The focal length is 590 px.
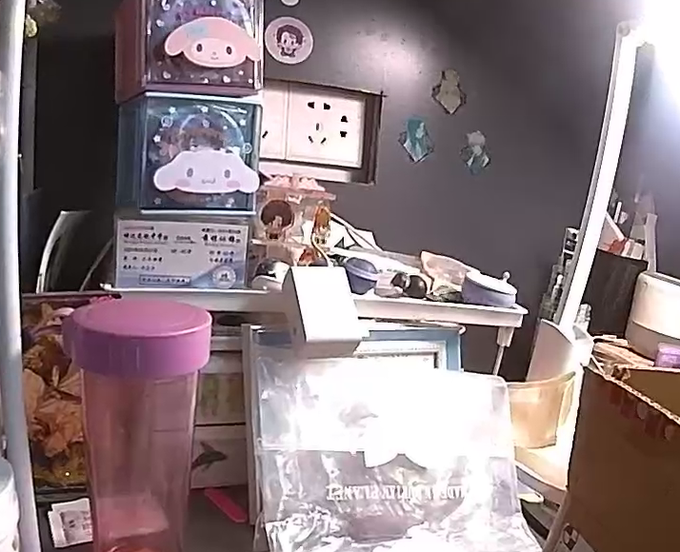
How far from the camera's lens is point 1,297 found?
0.250 meters

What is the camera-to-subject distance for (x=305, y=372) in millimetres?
396

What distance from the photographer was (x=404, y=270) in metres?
0.517

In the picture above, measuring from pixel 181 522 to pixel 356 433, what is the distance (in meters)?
0.140

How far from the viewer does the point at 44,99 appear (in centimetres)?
46.4

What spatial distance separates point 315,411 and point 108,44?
37.3 centimetres

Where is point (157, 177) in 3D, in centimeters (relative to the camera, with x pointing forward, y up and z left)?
(37.8, 7.0, 11.8)

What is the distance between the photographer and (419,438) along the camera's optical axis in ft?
1.366

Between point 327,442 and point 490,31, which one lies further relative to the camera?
point 490,31

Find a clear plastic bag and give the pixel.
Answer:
(392,486)

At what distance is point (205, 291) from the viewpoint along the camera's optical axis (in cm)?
40.3

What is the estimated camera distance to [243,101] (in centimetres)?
41.3

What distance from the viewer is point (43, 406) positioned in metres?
0.360

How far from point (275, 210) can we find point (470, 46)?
0.352m

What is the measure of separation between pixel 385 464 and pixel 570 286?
0.293m

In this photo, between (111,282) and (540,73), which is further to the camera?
(540,73)

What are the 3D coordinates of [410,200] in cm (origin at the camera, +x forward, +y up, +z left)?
(64.8, 8.6, -8.0)

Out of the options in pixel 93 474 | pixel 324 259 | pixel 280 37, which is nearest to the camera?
pixel 93 474

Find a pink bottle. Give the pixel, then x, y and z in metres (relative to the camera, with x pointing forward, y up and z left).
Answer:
[140, 448], at (0.272, -0.086, 0.100)
